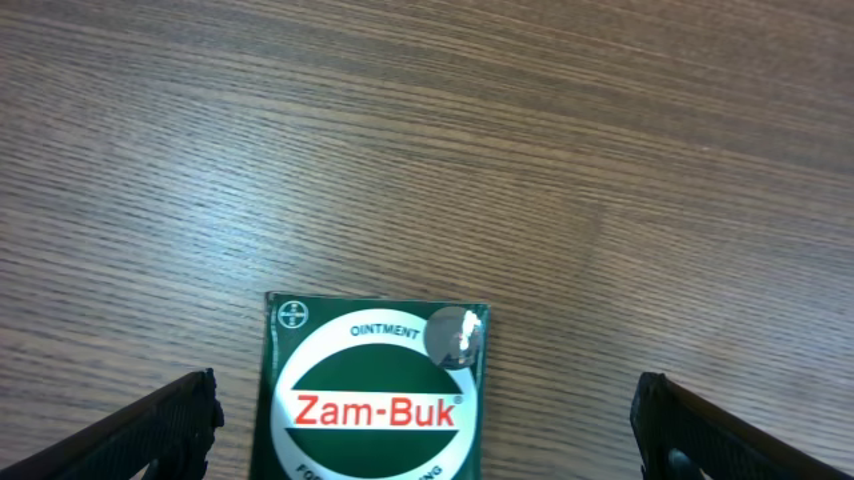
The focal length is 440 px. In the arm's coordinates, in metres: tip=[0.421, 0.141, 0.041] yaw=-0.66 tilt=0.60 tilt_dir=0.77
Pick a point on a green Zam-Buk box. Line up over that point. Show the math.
Green Zam-Buk box: pixel (371, 388)
Going straight down, the gripper lands at: (416, 375)
Error right in the picture ≈ -0.013 m
Error up in the picture ≈ -0.003 m
Picture right, in the arm's axes = (cos(yaw), sin(yaw)) = (cos(-0.66), sin(-0.66)) = (0.790, -0.613)
Picture up, in the arm's axes = (-sin(yaw), cos(yaw)) = (0.613, 0.790)
Move = error right × picture right + error up × picture up = -0.013 × (0.790, -0.613) + (-0.003) × (0.613, 0.790) = (-0.012, 0.006) m
New position = tip + move = (0.421, 0.141) + (-0.012, 0.006) = (0.409, 0.147) m
Length of the move = √((-0.012)² + 0.006²) = 0.013 m
Already lined up (within 0.02 m)? 0.013 < 0.02, so yes
